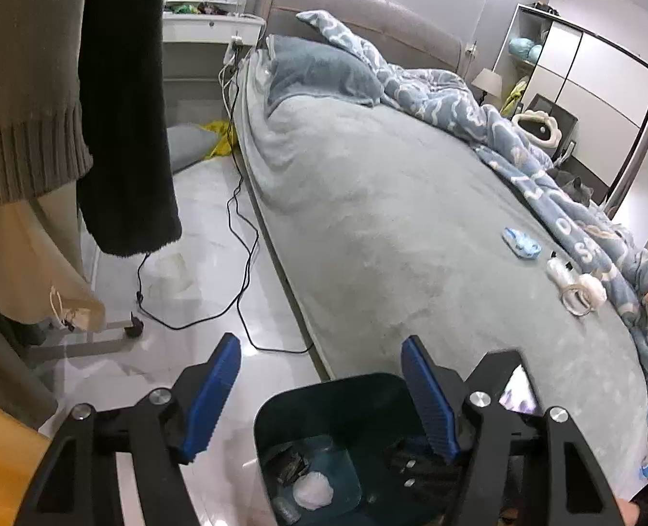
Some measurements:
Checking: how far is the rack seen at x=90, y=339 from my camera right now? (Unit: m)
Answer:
0.518
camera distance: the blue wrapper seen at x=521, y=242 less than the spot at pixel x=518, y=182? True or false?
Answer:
True
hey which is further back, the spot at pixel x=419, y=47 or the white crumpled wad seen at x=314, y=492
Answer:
spot at pixel x=419, y=47
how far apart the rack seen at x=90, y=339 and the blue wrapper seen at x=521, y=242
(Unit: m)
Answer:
0.898
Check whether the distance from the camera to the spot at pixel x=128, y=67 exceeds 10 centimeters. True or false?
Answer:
True
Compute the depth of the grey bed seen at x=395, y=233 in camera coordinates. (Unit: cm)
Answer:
41.2
